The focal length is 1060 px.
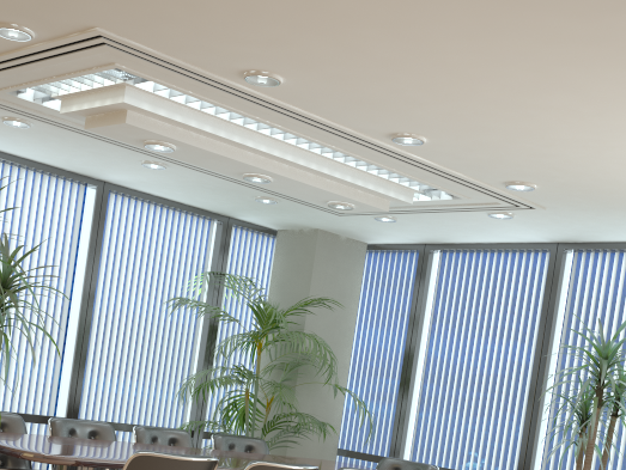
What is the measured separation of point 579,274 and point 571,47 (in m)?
5.30

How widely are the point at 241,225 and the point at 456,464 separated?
333 cm

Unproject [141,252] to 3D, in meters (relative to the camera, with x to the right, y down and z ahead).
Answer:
(-1.70, 0.17, 10.52)

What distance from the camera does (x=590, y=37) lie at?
5.06m

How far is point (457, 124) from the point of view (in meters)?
6.71

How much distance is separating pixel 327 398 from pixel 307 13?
22.2 feet

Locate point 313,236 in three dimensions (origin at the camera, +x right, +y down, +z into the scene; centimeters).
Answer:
(0, 2, 1125)

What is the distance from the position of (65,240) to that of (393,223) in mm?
3102

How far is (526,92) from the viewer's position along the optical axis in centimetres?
594

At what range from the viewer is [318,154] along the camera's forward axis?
791 centimetres

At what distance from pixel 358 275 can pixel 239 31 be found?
6.42 meters

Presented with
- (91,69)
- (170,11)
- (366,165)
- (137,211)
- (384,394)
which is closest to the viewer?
(170,11)

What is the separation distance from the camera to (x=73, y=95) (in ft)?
23.2

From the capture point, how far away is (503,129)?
22.0 ft

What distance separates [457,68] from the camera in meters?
5.68

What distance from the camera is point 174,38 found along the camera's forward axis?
5.71 m

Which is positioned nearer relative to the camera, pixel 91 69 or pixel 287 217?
pixel 91 69

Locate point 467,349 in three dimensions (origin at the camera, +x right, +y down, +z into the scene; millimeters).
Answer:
(1549, 1159, 10812)

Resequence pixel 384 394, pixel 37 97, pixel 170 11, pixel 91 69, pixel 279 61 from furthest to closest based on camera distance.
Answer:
1. pixel 384 394
2. pixel 37 97
3. pixel 91 69
4. pixel 279 61
5. pixel 170 11

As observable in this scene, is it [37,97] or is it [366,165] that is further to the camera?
[366,165]

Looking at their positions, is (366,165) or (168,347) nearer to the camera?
(366,165)

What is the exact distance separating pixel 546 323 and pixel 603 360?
1.54m

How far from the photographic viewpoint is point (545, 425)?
10089 millimetres
